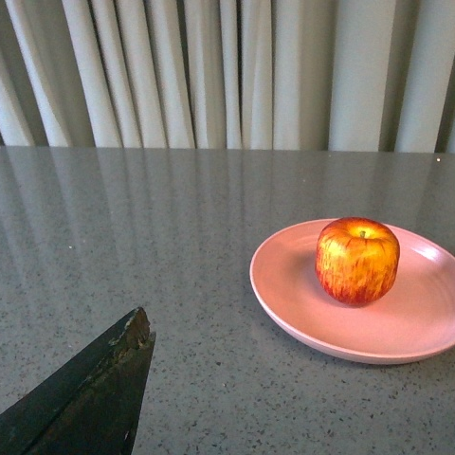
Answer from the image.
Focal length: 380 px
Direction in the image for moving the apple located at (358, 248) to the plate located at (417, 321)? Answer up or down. down
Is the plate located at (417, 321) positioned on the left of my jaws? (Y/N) N
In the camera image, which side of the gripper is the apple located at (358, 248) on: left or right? right
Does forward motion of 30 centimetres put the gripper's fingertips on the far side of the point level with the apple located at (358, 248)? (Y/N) Y
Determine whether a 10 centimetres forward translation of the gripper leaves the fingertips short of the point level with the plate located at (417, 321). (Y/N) Y
